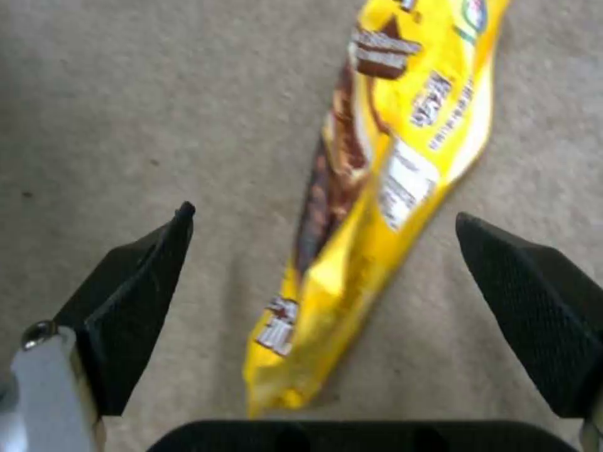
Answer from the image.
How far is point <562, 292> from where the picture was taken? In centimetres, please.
7.6
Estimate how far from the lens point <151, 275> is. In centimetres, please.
8.5
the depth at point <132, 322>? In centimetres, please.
7.8
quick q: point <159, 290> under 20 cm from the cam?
Yes.
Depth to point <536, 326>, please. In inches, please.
3.2
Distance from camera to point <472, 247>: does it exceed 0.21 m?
No.
